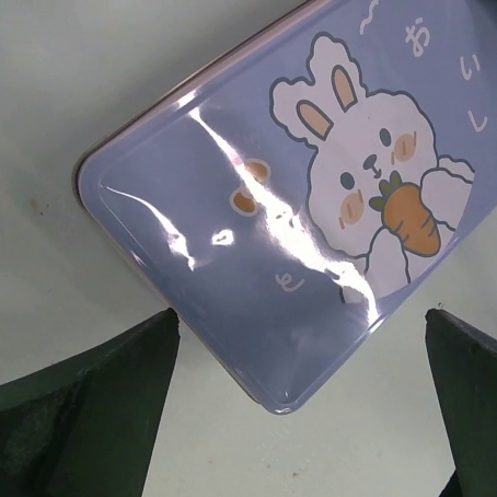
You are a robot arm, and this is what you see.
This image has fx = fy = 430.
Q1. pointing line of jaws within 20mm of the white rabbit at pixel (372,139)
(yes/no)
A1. no

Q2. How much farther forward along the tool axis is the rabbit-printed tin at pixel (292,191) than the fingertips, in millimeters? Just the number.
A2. 32

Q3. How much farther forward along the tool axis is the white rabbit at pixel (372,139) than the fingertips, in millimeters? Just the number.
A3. 57

